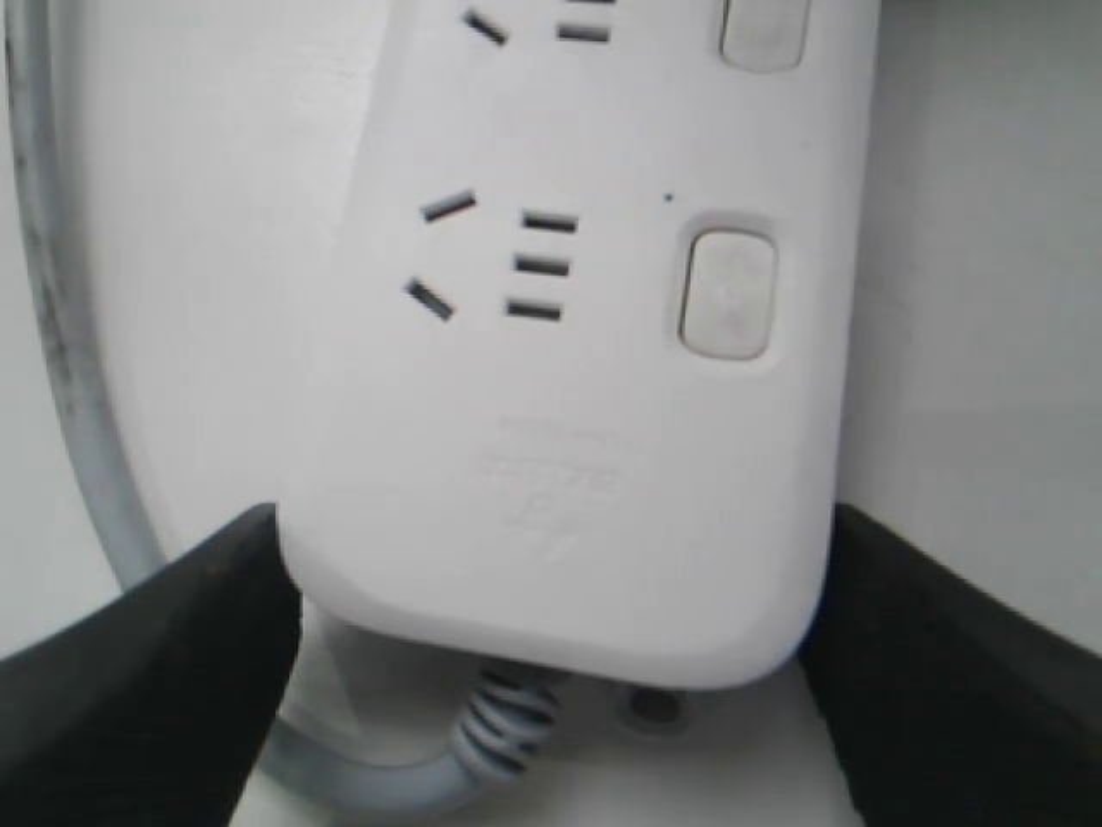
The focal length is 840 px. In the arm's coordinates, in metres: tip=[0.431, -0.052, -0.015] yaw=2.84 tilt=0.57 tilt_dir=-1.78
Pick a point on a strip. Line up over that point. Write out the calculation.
Strip: pixel (570, 448)
Spot straight below the gripper: (559, 601)
Gap right in the image ~ 0.003 m
Gap up in the image ~ 0.018 m
Image right, in the arm's axes = (cos(yaw), sin(yaw)) = (cos(2.84), sin(2.84)) = (-0.955, 0.297)
Image up, in the arm's axes = (-sin(yaw), cos(yaw)) = (-0.297, -0.955)
Move = gap right * image right + gap up * image up = 0.003 * (-0.955, 0.297) + 0.018 * (-0.297, -0.955) = (-0.008, -0.016) m
Target = tip + move = (0.431, -0.052) + (-0.008, -0.016) = (0.423, -0.068) m
Distance to move = sqrt((-0.008)**2 + (-0.016)**2) = 0.018 m
Lined up to begin with (within 0.02 m)? 0.018 < 0.02, so yes
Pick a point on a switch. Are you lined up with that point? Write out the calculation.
Switch: pixel (727, 292)
Spot straight below the gripper: (559, 601)
Gap right in the image ~ 0.021 m
Gap up in the image ~ 0.037 m
Image right, in the arm's axes = (cos(yaw), sin(yaw)) = (cos(2.84), sin(2.84)) = (-0.955, 0.297)
Image up, in the arm's axes = (-sin(yaw), cos(yaw)) = (-0.297, -0.955)
Move = gap right * image right + gap up * image up = 0.021 * (-0.955, 0.297) + 0.037 * (-0.297, -0.955) = (-0.031, -0.029) m
Target = tip + move = (0.431, -0.052) + (-0.031, -0.029) = (0.400, -0.081) m
Distance to move = sqrt((-0.031)**2 + (-0.029)**2) = 0.042 m
Lined up (within 0.02 m)? 0.042 >= 0.02, so no
